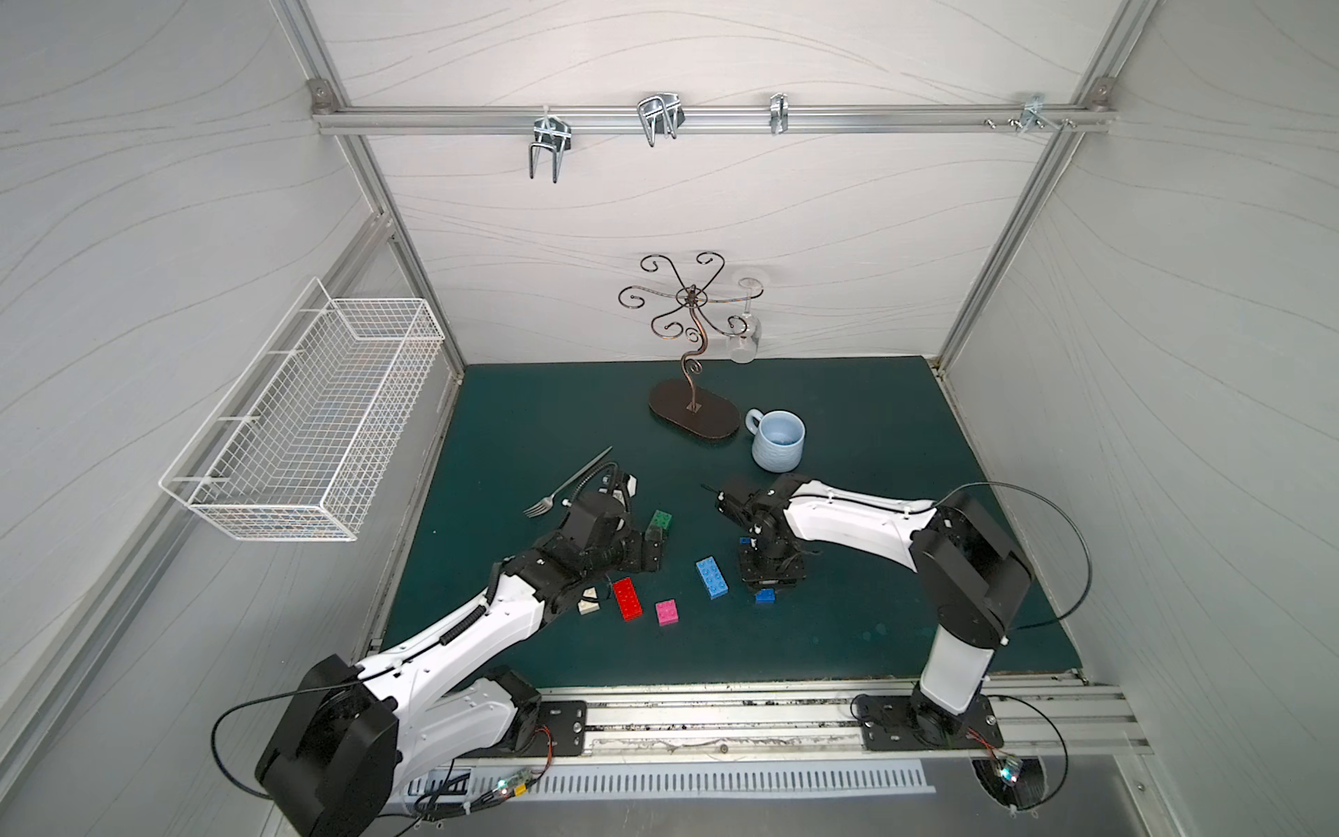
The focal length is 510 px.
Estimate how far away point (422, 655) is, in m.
0.465
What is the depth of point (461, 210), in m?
0.976
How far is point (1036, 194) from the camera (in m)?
0.925
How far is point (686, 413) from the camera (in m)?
1.132
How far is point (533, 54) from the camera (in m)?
0.767
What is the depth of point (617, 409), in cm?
115.5
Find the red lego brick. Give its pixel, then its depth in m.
(631, 608), 0.850 m
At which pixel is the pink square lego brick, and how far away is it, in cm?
(667, 611), 85.0 cm
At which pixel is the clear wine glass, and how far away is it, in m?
(740, 336), 1.005 m
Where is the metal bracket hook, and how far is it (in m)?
(1033, 114), 0.785 m
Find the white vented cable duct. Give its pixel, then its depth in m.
(471, 783), 0.714 m
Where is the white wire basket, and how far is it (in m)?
(293, 448), 0.688 m
